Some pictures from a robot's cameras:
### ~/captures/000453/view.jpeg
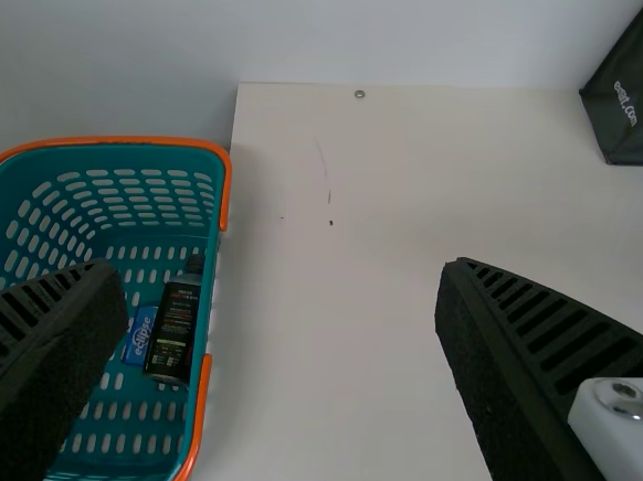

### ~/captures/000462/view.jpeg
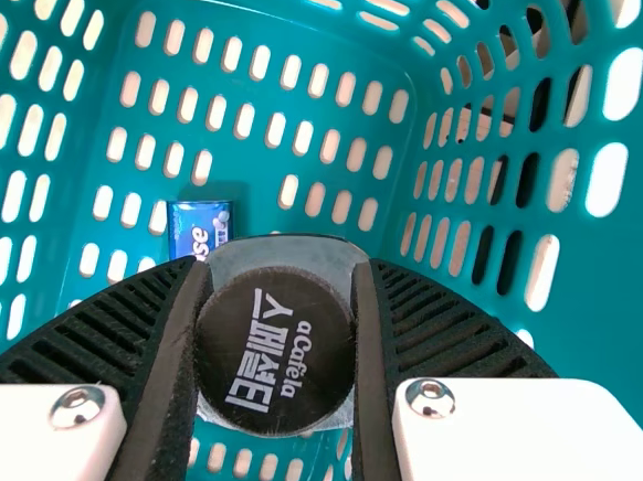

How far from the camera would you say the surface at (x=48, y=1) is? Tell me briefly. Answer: That's 19.4 centimeters.
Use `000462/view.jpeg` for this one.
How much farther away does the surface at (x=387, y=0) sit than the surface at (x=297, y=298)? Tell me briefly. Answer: Something like 11.9 centimeters.
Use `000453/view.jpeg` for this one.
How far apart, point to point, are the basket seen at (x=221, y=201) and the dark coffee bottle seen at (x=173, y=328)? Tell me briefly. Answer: 18.2 centimeters
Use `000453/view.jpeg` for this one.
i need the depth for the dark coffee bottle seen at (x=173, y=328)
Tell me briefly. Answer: Somewhere near 51.5 centimeters.
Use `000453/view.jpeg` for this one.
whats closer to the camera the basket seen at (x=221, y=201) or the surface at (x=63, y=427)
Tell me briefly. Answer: Should be the surface at (x=63, y=427).
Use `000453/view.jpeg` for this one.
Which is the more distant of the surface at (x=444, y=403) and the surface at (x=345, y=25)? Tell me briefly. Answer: The surface at (x=345, y=25) is further away.
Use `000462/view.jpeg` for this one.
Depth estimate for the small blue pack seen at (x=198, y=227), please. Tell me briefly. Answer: Roughly 24.8 centimeters from the viewpoint.
